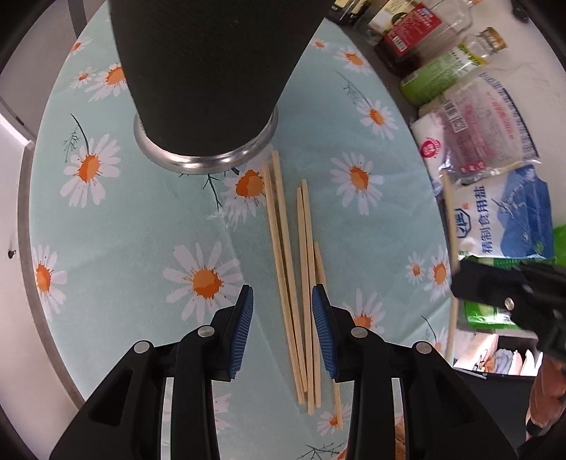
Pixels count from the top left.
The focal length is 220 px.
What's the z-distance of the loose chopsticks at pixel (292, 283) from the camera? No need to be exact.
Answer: It's roughly 0.15 m from the lens.
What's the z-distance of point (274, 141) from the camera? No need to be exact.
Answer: It's roughly 0.16 m from the lens.
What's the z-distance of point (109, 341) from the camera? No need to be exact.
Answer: It's roughly 0.11 m from the lens.
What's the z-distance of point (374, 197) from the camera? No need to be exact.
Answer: It's roughly 0.19 m from the lens.
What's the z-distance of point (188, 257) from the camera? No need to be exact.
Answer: It's roughly 0.13 m from the lens.
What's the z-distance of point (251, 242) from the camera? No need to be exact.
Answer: It's roughly 0.15 m from the lens.
